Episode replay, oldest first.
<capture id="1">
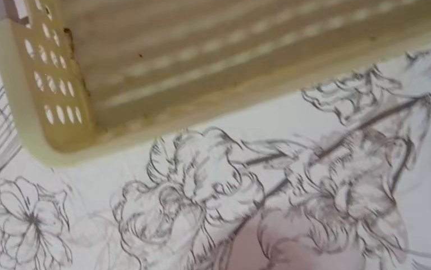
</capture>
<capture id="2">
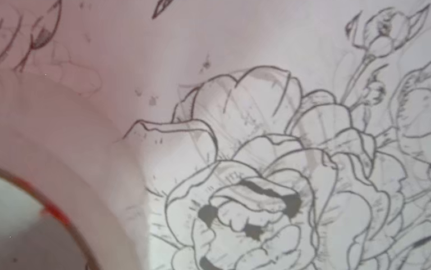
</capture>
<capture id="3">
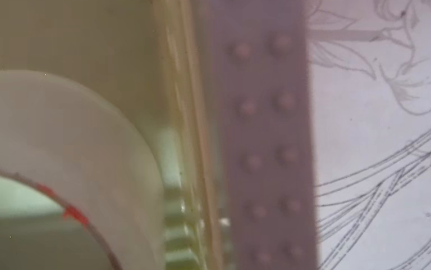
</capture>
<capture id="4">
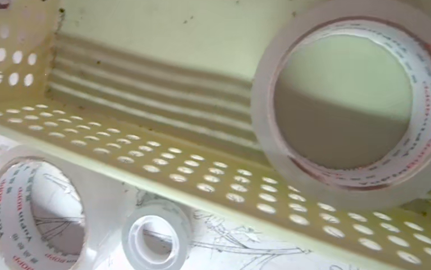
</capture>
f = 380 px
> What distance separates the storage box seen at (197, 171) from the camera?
21.9 centimetres
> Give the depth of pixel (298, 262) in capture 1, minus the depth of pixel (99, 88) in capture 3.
12.5 centimetres
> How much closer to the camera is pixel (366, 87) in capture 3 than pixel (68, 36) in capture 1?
8.4 centimetres
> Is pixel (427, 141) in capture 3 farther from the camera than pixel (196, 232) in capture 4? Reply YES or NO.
NO
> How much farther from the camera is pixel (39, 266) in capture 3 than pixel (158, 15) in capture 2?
2.9 centimetres
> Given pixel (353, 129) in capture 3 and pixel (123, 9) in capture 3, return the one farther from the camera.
pixel (353, 129) in capture 3
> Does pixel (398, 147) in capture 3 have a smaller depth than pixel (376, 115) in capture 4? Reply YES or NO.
YES
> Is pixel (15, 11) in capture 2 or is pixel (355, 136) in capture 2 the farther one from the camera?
pixel (355, 136) in capture 2
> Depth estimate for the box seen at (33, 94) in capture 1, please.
14.9 centimetres
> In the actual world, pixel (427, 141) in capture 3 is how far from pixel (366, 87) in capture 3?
3.0 centimetres
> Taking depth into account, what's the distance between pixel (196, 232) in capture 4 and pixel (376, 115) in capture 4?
13.4 centimetres
